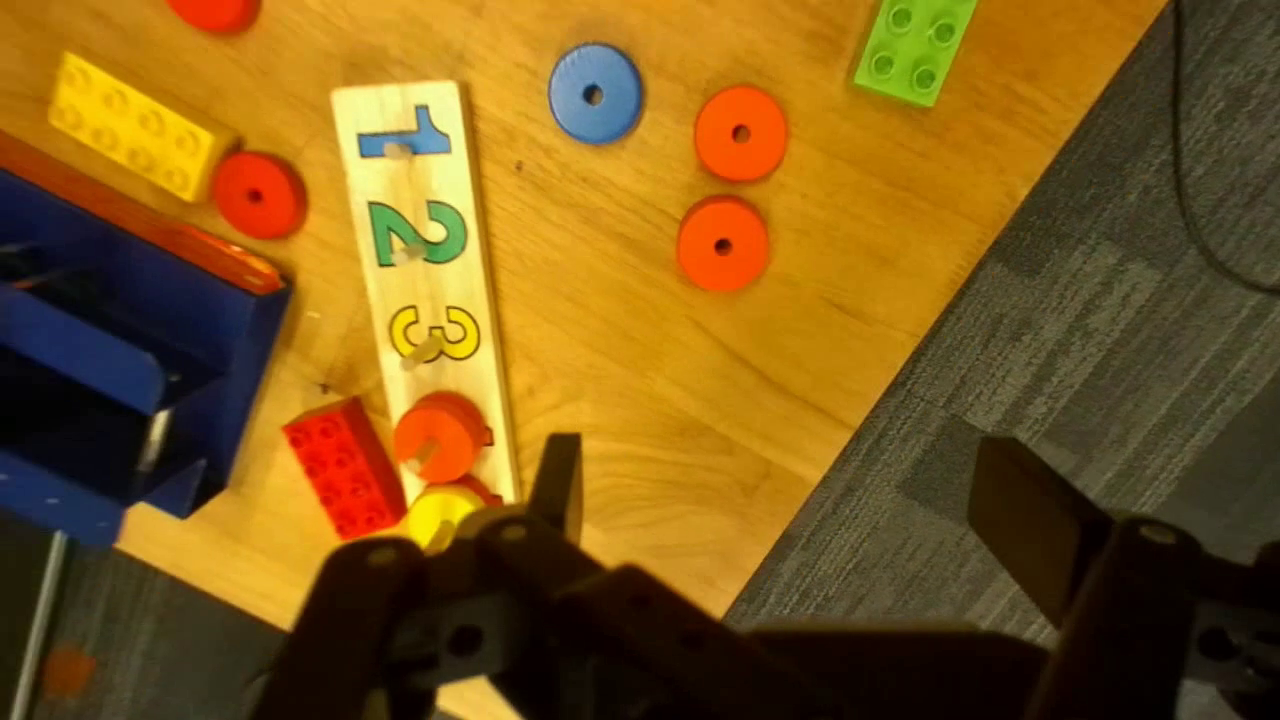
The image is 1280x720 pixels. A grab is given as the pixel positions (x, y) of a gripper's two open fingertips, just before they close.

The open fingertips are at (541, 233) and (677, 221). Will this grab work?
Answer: No

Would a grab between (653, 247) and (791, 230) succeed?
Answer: Yes

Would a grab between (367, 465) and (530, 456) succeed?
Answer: Yes

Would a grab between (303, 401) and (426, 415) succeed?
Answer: No

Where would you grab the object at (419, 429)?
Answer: [[387, 461], [507, 458]]

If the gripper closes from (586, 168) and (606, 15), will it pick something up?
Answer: Yes

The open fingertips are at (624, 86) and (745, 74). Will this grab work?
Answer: No

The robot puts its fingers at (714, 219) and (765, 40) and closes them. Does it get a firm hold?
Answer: No

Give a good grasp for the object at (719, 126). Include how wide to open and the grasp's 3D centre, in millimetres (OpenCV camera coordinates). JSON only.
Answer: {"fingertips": [[651, 143], [828, 123]], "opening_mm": 71, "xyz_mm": [39, -93, 297]}

